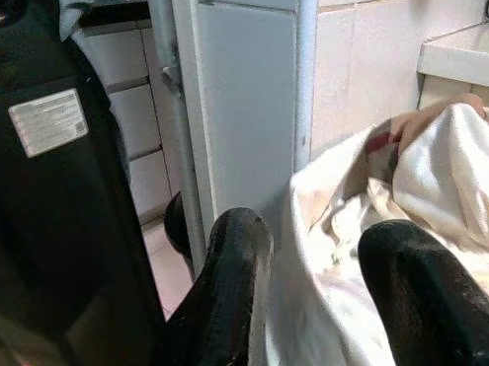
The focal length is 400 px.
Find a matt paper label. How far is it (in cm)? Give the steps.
Pixel: (47, 122)
Edges: (17, 133), (83, 111)
Apparent size = sqrt((83 - 17)^2 + (133 - 111)^2) = 70 px
Real size: about 6.4 cm
Depth = focal length * real size / apparent size = 400 * 6.4 / 70 = 36.6 cm
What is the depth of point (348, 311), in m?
0.23
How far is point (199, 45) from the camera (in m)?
0.38
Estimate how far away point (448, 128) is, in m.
0.29
